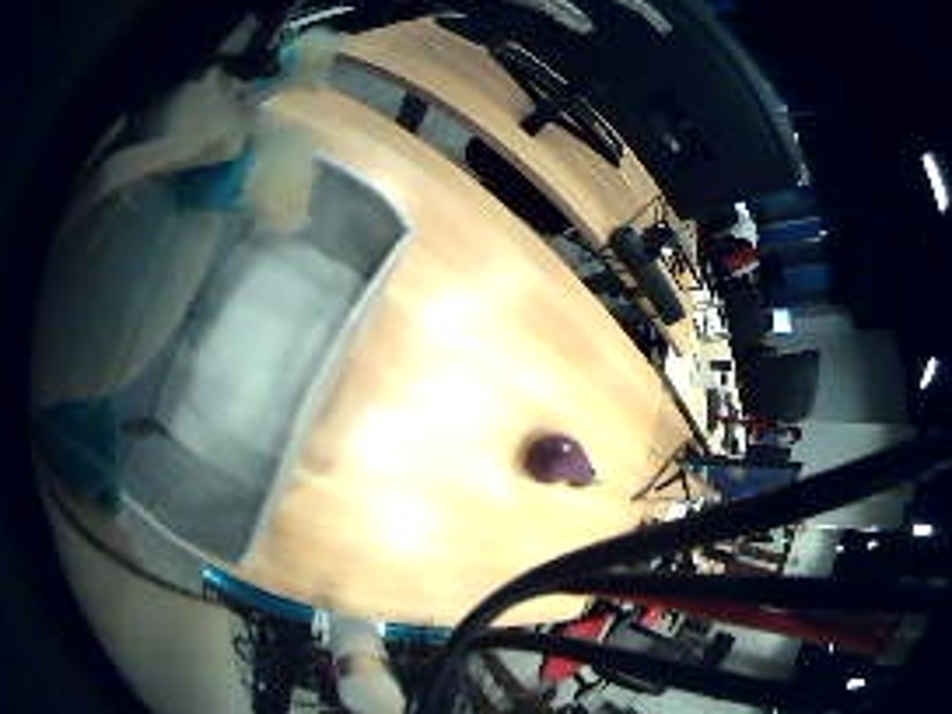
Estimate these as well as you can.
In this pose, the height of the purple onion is 0.077 metres.
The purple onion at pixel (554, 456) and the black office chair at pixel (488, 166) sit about 0.836 metres from each other.
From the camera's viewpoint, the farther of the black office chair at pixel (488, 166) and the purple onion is the black office chair.
